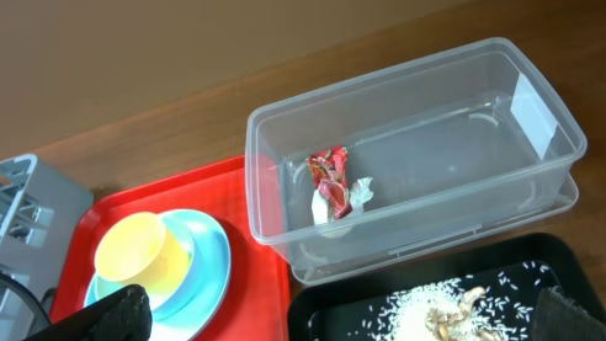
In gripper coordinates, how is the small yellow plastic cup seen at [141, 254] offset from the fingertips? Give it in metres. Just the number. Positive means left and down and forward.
[+0.203, +0.182, +0.250]
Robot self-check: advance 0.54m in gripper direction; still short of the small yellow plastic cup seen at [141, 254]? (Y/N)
N
